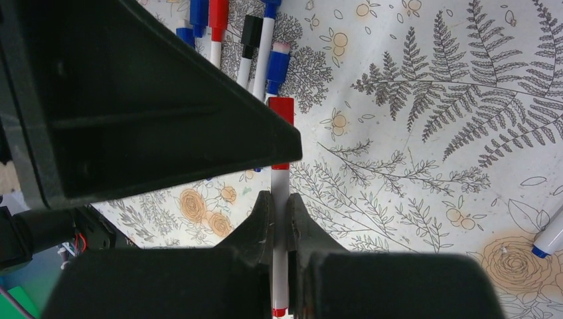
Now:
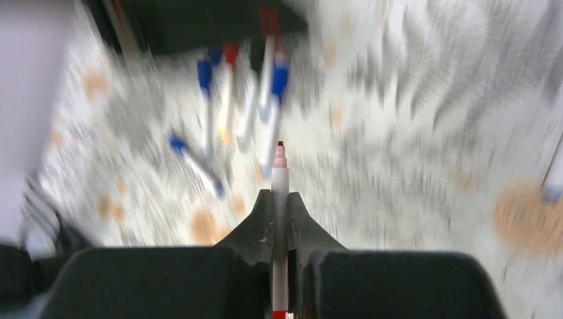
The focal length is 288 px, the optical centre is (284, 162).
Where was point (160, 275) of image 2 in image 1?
on the gripper
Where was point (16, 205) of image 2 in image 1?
out of view
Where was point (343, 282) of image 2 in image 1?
on the gripper
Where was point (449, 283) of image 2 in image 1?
on the gripper
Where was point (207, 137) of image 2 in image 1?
hidden
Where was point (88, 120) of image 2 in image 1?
hidden
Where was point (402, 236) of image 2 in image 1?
hidden
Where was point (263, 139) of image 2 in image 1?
hidden
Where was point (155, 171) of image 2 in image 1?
hidden
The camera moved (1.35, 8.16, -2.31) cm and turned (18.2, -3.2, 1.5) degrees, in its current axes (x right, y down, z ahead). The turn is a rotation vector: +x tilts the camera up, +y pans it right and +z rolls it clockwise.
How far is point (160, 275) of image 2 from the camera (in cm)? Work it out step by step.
Same point in image 1: it moves with the camera, so can't triangulate
Depth ≈ 3.2 cm
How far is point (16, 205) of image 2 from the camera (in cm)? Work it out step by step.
Same point in image 1: out of view, so can't triangulate
Depth ≈ 60.2 cm
